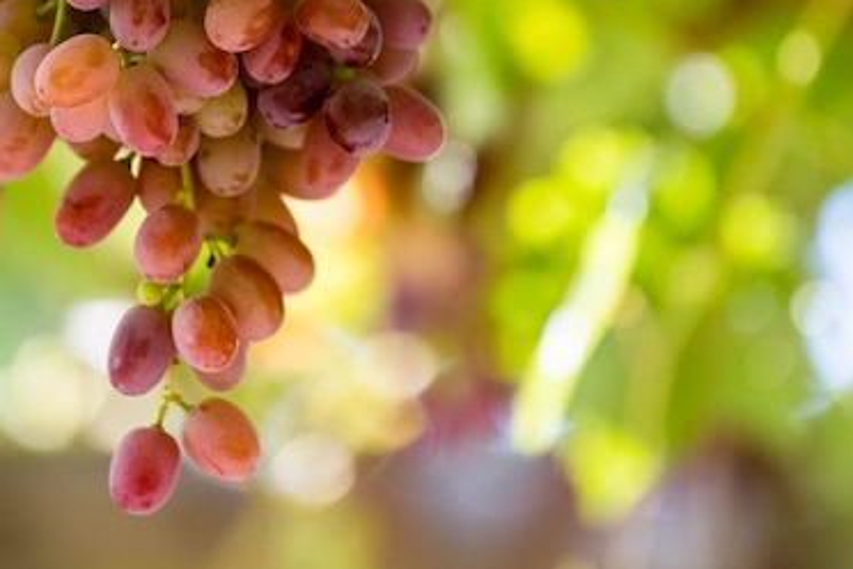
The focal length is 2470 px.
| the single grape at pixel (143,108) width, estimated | 15 mm. |
